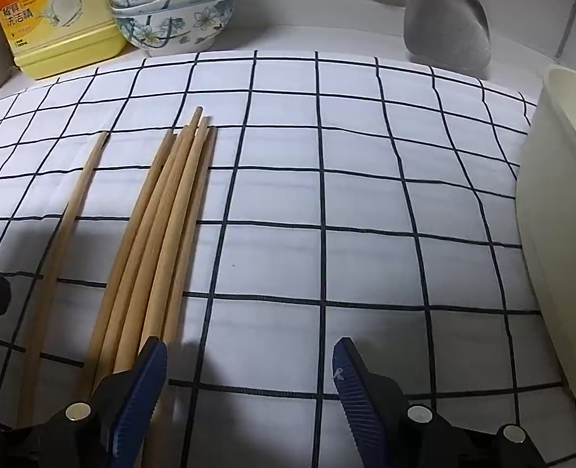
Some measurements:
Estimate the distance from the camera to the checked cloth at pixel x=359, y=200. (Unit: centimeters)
17.2cm
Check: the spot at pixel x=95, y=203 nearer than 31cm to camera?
Yep
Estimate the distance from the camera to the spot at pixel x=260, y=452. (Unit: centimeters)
10.2cm
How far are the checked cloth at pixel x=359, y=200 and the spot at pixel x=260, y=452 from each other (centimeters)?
12.5cm
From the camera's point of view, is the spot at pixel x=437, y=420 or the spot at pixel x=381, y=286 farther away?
The spot at pixel x=381, y=286
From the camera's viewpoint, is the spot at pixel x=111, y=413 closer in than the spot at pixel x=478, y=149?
Yep
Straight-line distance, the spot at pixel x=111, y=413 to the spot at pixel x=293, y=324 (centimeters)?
8.0cm
